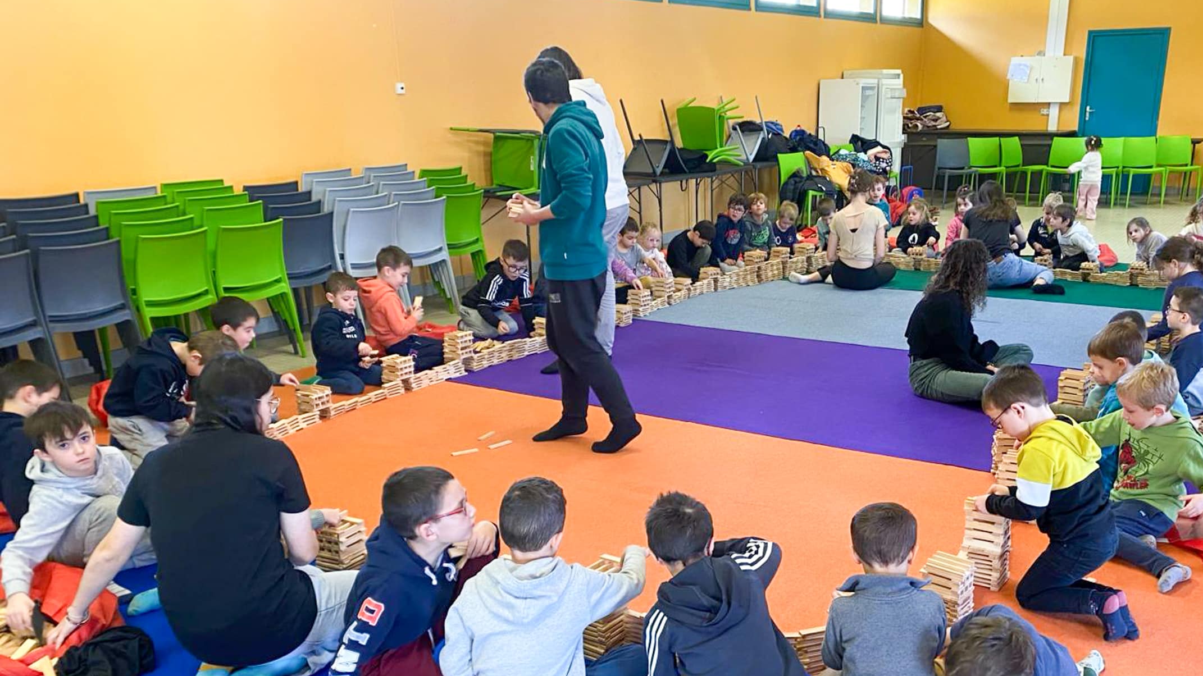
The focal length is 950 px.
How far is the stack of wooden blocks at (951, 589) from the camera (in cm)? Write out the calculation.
Edge pixels: (949, 553), (949, 624)
Physical size: about 23.6 cm
Apparent size = 624 - 553 = 71 px
Distance from the camera = focal length * physical size / apparent size = 950 * 23.6 / 71 = 315.8 cm
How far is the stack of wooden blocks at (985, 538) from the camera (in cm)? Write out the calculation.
Edge pixels: (968, 498), (996, 591)
Physical size: about 35.9 cm
Apparent size = sqrt((996 - 968)^2 + (591 - 498)^2) = 97 px
Distance from the camera = focal length * physical size / apparent size = 950 * 35.9 / 97 = 351.6 cm
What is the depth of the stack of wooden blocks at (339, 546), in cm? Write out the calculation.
Edge pixels: (343, 516), (343, 570)
Physical size: about 20.5 cm
Apparent size = 570 - 516 = 54 px
Distance from the camera = focal length * physical size / apparent size = 950 * 20.5 / 54 = 360.6 cm
